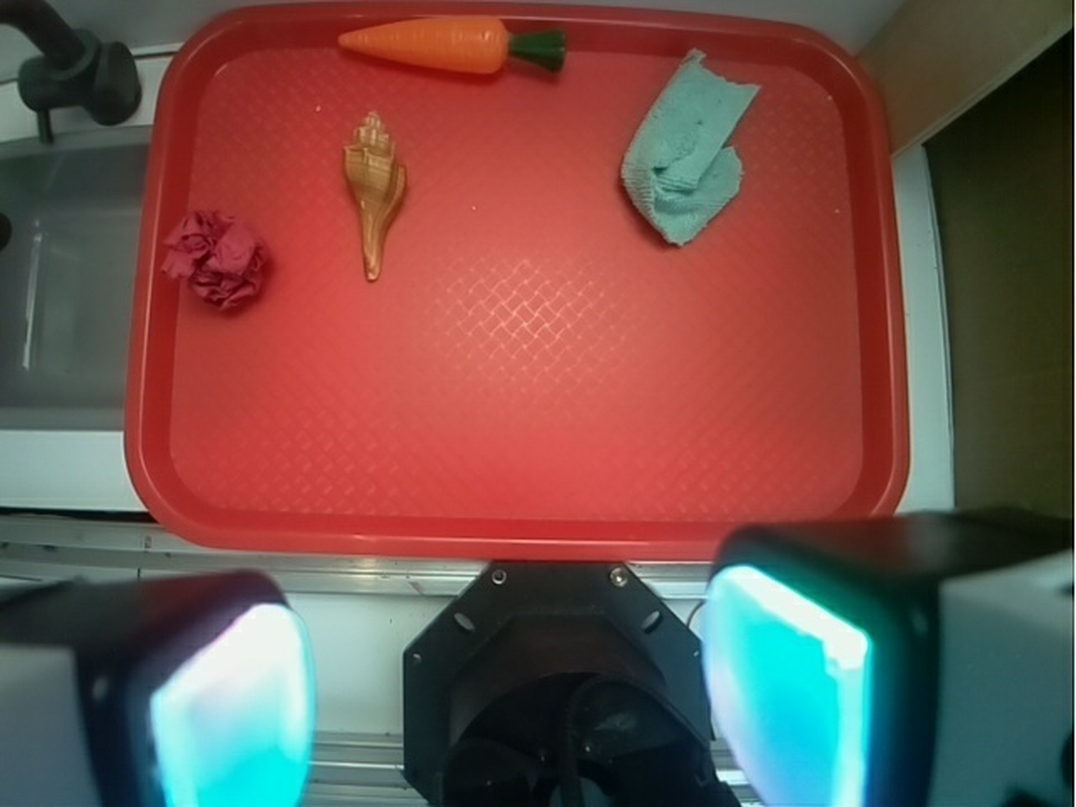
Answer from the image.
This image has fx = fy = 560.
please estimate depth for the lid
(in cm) I can't spot any lid.
Does the photo show a shell? (Y/N) Y
Where in the image can you see a light blue rag? (x=683, y=148)
Find the red tray. Give the pixel, then the depth in cm. (x=555, y=471), 29.0cm
orange toy carrot visible? (Y/N) Y
